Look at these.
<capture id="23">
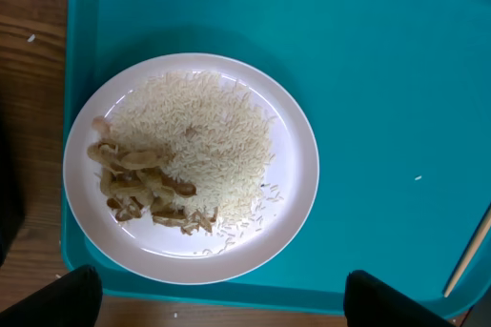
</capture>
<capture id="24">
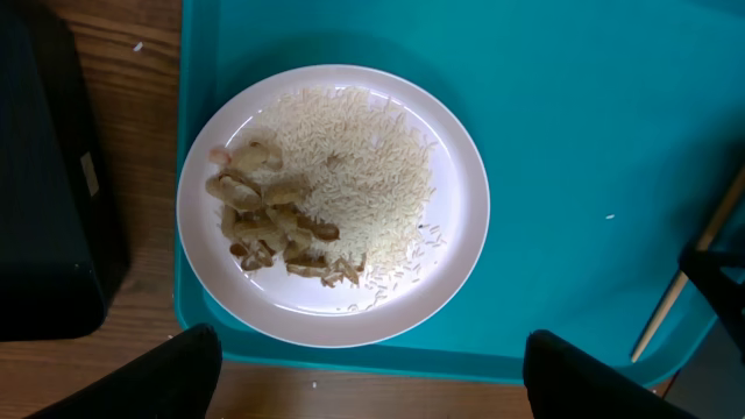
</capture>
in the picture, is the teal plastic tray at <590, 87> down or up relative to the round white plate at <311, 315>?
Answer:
up
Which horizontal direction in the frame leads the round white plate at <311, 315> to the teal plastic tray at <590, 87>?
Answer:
right
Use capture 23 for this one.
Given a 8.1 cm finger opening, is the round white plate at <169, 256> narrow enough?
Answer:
no
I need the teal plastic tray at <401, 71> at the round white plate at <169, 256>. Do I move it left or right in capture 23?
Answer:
left
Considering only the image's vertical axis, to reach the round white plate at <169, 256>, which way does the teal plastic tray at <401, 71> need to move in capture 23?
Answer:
down
